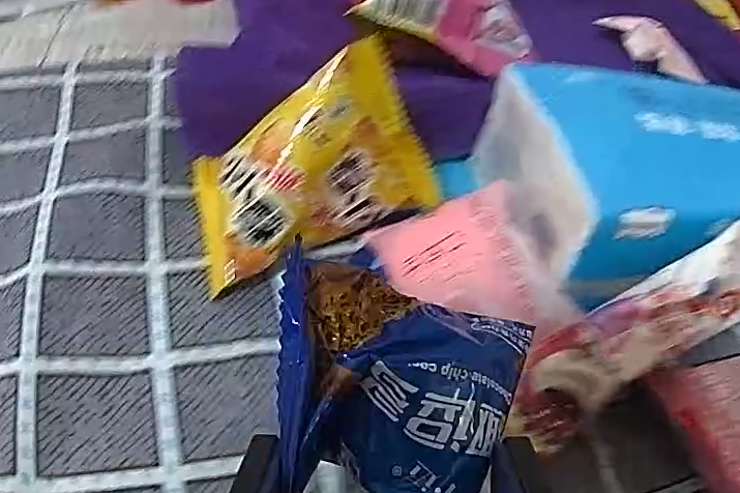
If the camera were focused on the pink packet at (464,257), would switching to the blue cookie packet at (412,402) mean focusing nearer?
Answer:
Yes.
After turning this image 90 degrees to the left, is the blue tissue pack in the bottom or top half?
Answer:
Top.
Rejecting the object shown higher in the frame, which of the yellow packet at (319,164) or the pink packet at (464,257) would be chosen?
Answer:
The pink packet.
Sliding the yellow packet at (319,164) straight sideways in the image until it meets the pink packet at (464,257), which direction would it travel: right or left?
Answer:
Right.
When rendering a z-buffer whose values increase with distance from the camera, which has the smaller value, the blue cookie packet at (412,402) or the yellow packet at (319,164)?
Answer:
The blue cookie packet.
